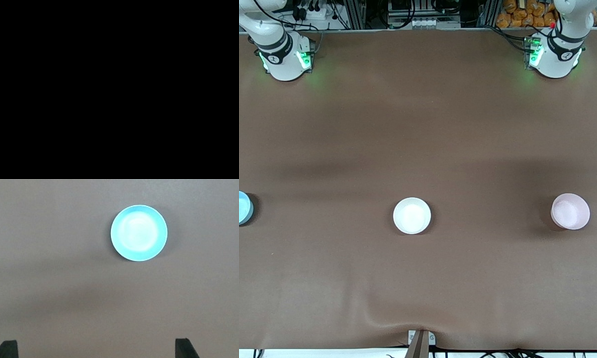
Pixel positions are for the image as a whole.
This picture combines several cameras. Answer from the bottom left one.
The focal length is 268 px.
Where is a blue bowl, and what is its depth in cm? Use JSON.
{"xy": [139, 234], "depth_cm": 59.2}
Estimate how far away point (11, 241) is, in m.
0.61
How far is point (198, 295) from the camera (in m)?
0.62
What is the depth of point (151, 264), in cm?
61.2
